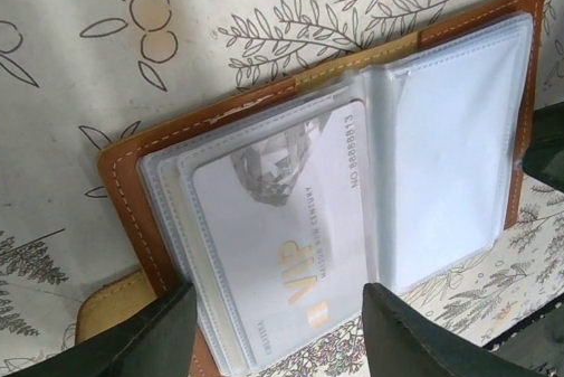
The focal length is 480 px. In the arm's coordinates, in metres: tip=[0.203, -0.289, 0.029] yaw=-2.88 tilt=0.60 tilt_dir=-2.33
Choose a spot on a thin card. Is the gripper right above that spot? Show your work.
Thin card: pixel (277, 191)
Where the gripper would land: (269, 273)
Gap right in the image ~ 0.003 m
Gap up in the image ~ 0.028 m
Image right, in the arm's axes = (cos(yaw), sin(yaw)) = (cos(-2.88), sin(-2.88)) = (-0.966, -0.259)
Image up, in the arm's axes = (-sin(yaw), cos(yaw)) = (0.259, -0.966)
Move = gap right * image right + gap up * image up = 0.003 * (-0.966, -0.259) + 0.028 * (0.259, -0.966) = (0.004, -0.028) m
New position = tip + move = (0.203, -0.289) + (0.004, -0.028) = (0.207, -0.317) m
Distance to move = sqrt(0.004**2 + (-0.028)**2) = 0.028 m
Lined up (within 0.02 m)? 0.028 >= 0.02, so no
